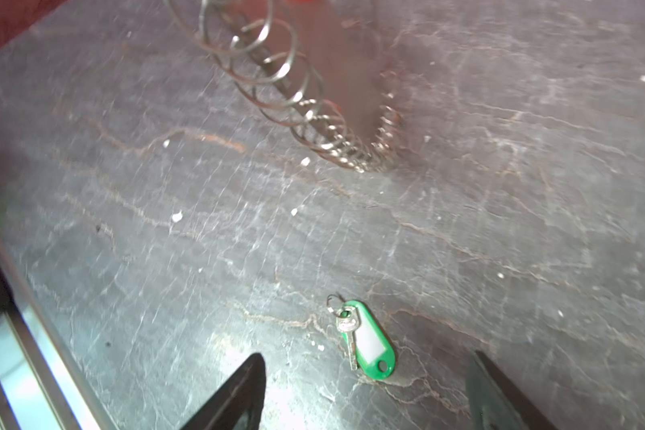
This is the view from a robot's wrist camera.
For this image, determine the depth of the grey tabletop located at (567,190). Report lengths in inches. Around 7.7 in.
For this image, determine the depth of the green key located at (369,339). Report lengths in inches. Around 6.8 in.
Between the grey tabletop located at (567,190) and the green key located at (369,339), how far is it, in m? Around 0.170 m.
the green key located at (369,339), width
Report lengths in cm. Around 2.5 cm.
